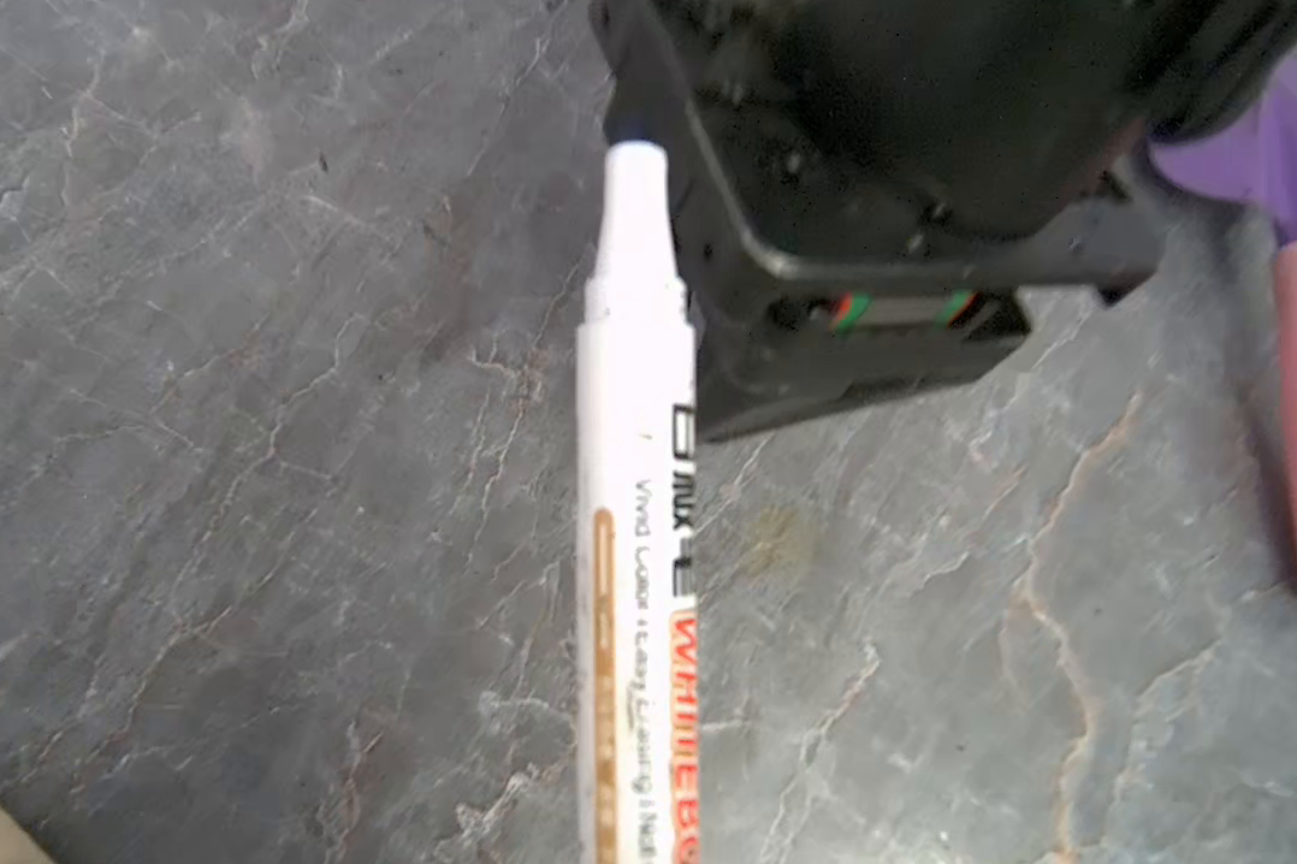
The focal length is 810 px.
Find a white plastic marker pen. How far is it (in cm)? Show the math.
Location: (634, 354)
Edge pixels: (582, 688), (696, 687)
Size in pixels = √((696 − 582)² + (688 − 687)²) = 114 px
Physical size ≈ 1.1 cm
Distance = focal length × physical size / size in pixels = 810 × 1.1 / 114 = 7.8 cm
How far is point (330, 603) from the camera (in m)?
0.20
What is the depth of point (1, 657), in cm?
18.8
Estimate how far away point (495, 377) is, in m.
0.22
